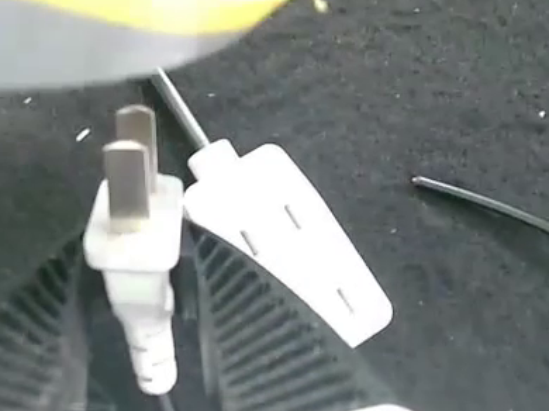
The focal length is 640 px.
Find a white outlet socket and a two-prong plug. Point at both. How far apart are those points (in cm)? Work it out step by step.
White outlet socket: pixel (296, 241), depth ≈ 14.8 cm
Two-prong plug: pixel (130, 235), depth ≈ 11.0 cm
Gap across the image ≈ 3.6 cm
Depth gap = 14.8 - 11.0 = 3.8 cm
Distance = √(gap across the image² + depth gap²) = √(3.6² + 3.8²) = 5.2 cm
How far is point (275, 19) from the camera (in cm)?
17.9
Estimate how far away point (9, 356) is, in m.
0.09
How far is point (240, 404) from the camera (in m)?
0.09
